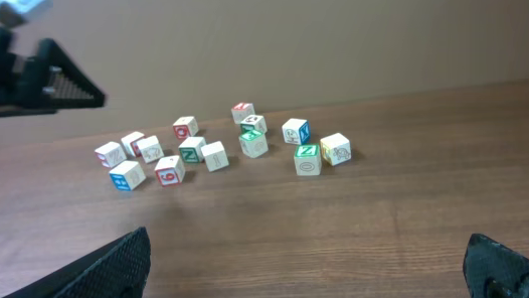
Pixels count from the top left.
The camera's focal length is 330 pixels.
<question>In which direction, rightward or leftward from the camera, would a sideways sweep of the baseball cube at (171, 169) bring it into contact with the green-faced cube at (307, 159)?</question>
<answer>Rightward.</answer>
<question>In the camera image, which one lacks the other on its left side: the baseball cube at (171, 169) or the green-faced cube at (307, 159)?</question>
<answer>The baseball cube.</answer>
